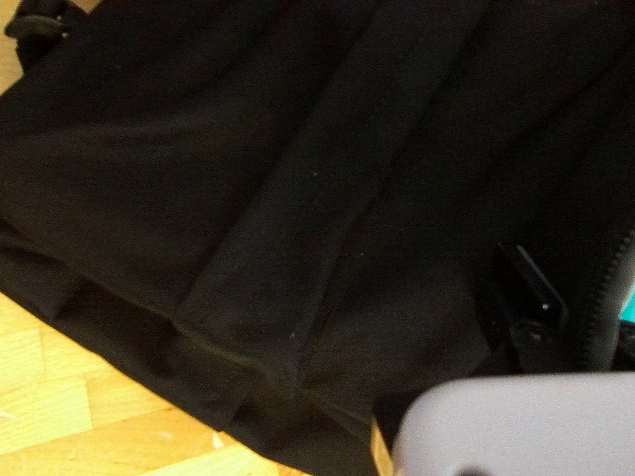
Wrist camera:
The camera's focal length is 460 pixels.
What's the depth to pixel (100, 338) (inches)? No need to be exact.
9 in
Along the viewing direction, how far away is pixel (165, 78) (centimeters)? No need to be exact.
19 cm
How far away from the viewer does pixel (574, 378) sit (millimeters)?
80 mm
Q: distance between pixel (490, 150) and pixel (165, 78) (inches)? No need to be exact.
5 in
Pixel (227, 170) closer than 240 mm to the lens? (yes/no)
yes
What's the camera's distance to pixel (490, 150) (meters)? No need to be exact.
0.17 m
